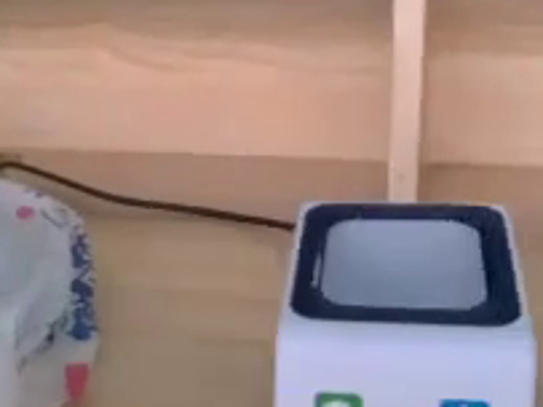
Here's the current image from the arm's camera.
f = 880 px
**Question:** Please compute the straight-line distance between the point at (434, 12) and the point at (151, 392). (in inches) Digits only.
**Answer:** 14

**Question:** Check which of the point at (434, 12) and the point at (84, 285) is farther from the camera.
**Answer:** point at (434, 12)

**Question:** Distance of the point at (266, 38) from the lens, in inches? Digits only.
**Answer:** 26

**Question:** Am I right that the point at (349, 151) is closer to the camera than the point at (405, 111), or not? Return a boolean.
**Answer:** false

**Question:** How far does the camera sit from the point at (151, 392), in inches? Digits only.
**Answer:** 16

